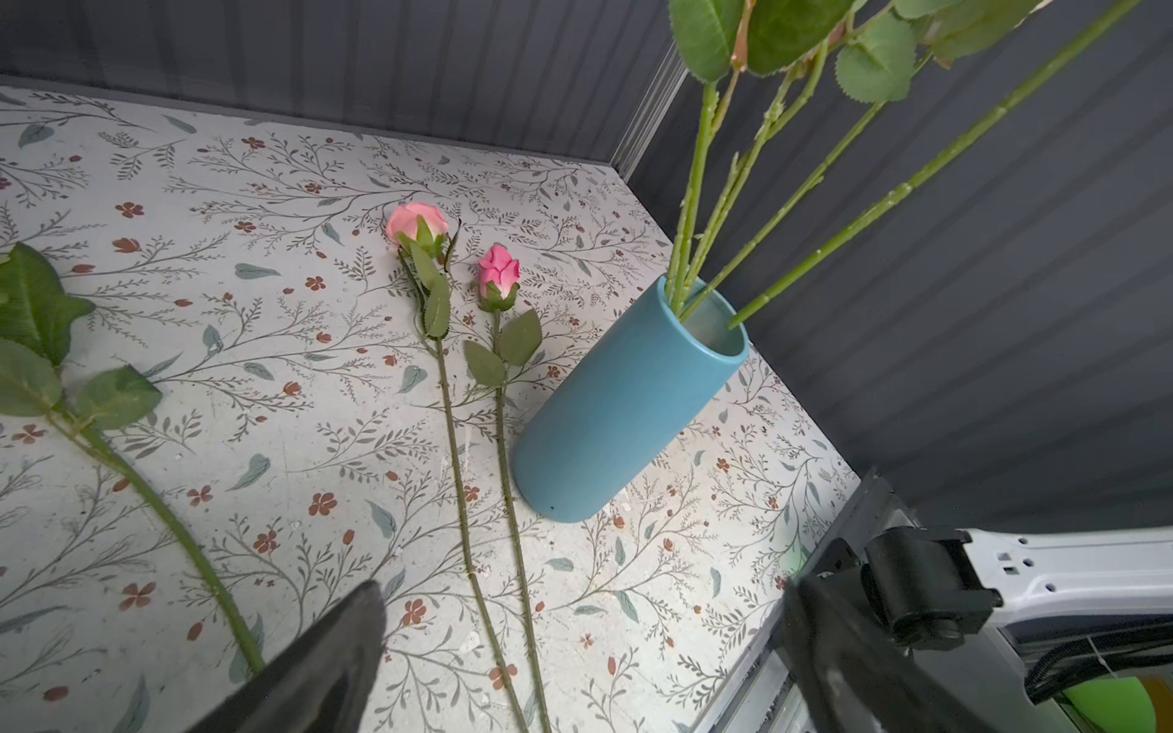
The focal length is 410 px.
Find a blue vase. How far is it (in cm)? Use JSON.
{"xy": [657, 368], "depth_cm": 24.2}
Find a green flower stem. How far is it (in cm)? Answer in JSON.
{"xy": [503, 459], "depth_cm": 37.2}
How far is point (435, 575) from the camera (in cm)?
30.0
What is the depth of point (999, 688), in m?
0.512
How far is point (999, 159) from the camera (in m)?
0.501
